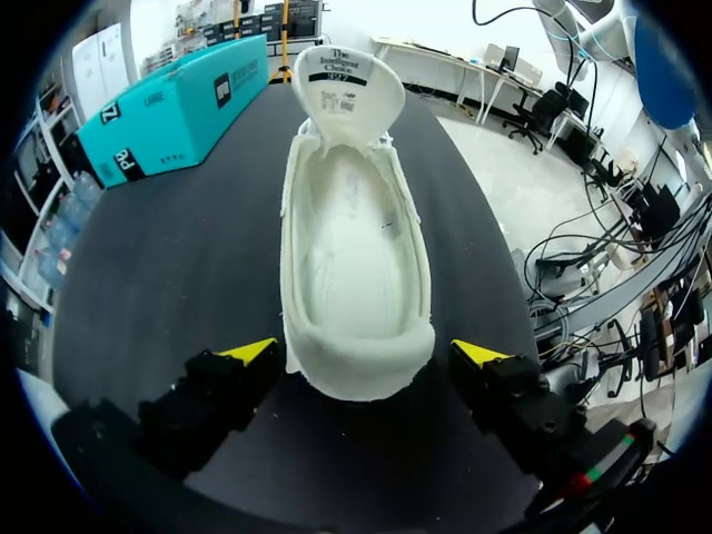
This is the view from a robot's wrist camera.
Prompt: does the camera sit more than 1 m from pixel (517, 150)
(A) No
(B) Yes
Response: (B) Yes

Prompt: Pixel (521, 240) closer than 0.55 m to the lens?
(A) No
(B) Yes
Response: (A) No

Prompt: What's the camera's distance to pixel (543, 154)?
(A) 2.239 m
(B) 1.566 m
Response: (A) 2.239 m

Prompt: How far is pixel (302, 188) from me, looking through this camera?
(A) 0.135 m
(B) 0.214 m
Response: (A) 0.135 m

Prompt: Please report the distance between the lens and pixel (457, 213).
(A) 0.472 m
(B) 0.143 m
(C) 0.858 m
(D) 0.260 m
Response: (D) 0.260 m

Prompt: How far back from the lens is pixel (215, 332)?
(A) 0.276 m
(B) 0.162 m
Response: (B) 0.162 m

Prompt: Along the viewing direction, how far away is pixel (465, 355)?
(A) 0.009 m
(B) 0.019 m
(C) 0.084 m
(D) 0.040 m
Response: (C) 0.084 m

